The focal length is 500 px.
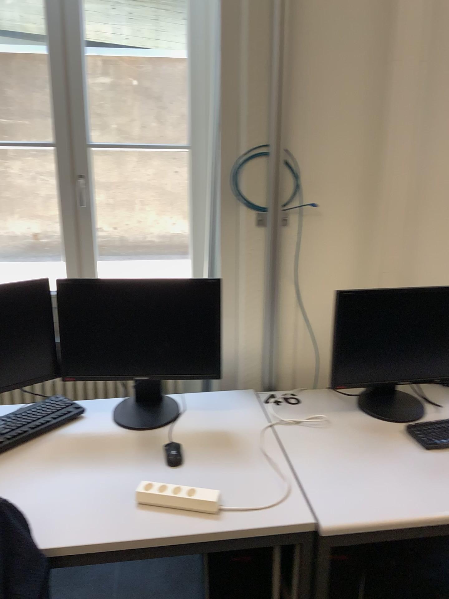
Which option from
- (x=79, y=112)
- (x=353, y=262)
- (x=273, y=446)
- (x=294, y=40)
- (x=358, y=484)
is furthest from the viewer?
(x=79, y=112)

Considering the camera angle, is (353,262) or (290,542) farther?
(353,262)

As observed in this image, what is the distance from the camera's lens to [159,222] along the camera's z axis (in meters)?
4.28

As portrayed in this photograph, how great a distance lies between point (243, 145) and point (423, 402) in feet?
3.84

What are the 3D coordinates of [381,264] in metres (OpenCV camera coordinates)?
(0.66, -0.12, 2.07)

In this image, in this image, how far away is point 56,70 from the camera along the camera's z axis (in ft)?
7.29

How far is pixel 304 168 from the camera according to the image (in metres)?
1.95

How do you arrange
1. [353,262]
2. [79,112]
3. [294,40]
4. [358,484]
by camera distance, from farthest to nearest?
[79,112], [353,262], [294,40], [358,484]

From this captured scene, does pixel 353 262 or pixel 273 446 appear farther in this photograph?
pixel 353 262

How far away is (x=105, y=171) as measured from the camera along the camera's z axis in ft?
13.9

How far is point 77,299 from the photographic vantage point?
5.54 feet

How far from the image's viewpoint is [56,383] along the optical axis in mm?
2066

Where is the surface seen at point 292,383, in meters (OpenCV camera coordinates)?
(0.30, 0.39, 2.16)

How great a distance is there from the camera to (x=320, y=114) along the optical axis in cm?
191

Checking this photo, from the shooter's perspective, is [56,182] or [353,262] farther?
[56,182]

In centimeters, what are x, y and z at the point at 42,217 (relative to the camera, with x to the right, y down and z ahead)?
(-153, -64, 420)

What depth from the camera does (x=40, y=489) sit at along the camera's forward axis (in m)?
1.40

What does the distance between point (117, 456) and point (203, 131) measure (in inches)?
59.0

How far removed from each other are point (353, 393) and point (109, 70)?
3.26 meters

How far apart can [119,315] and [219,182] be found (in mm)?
659

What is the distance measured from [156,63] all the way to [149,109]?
37cm

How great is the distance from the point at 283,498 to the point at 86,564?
0.53 meters

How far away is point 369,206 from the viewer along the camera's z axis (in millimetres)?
2025
